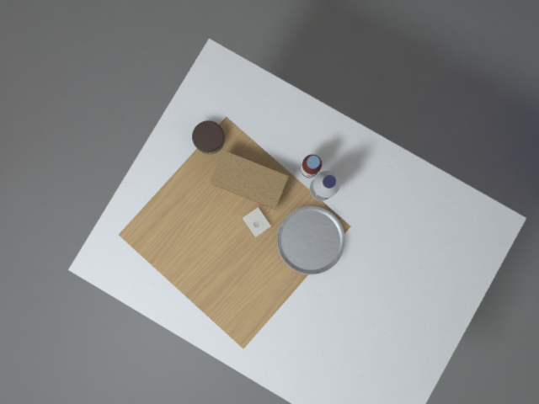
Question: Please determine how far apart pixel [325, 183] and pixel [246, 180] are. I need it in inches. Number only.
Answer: 8.5

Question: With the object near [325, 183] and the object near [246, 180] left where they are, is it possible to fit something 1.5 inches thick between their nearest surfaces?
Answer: Yes

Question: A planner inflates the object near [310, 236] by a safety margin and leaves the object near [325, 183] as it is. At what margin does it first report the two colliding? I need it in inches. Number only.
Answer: 0.7

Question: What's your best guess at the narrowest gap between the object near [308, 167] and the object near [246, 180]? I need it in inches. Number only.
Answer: 1.6

